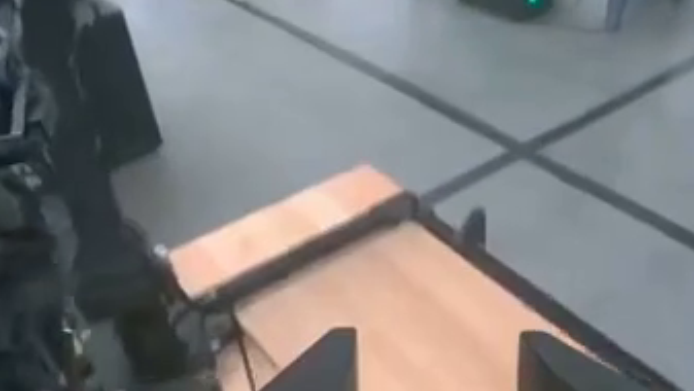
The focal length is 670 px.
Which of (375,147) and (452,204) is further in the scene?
(375,147)

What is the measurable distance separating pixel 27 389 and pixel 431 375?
292mm

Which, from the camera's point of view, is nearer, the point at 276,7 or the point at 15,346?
the point at 15,346

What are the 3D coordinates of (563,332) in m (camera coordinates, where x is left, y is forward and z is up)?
(-0.177, 0.537, -0.112)

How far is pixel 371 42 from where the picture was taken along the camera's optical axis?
10.868ft

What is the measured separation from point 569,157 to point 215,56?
175.5 centimetres

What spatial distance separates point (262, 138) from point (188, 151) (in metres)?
0.285

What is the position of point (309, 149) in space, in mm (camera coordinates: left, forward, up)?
(134, 2590, 169)

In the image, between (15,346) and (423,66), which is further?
(423,66)

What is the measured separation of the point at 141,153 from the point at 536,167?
4.886ft

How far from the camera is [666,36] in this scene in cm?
314.0

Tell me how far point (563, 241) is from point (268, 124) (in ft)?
4.217

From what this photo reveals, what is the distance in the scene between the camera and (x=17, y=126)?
0.324m

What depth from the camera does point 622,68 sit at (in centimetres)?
291.5

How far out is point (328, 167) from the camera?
8.164ft

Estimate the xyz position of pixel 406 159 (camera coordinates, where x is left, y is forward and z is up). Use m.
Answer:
(-0.221, 2.486, 0.127)

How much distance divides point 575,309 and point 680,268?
1.217 ft

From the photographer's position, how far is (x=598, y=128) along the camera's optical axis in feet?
8.367

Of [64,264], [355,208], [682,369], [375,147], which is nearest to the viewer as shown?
[64,264]

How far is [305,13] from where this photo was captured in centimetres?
365.1

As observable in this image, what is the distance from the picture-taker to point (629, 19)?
3.308 metres

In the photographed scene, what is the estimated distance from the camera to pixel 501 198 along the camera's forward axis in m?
2.252

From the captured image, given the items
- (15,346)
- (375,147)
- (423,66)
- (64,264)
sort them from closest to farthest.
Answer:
(15,346)
(64,264)
(375,147)
(423,66)
